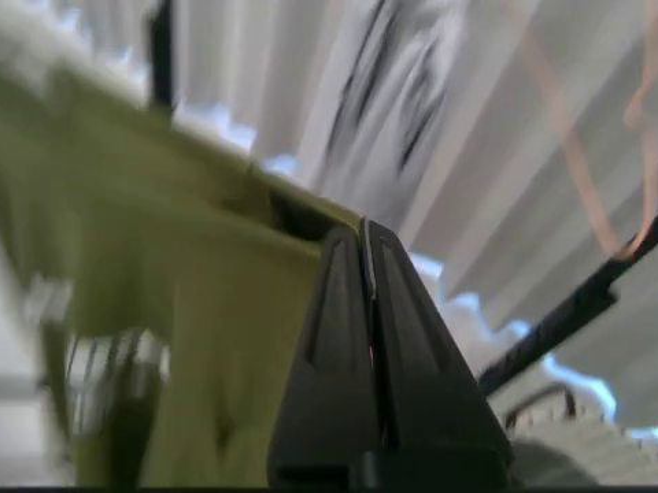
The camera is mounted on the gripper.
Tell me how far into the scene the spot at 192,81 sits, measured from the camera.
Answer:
1.63 m.
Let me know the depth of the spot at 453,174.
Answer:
1.22 m.
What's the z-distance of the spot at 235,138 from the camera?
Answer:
1.64 m.
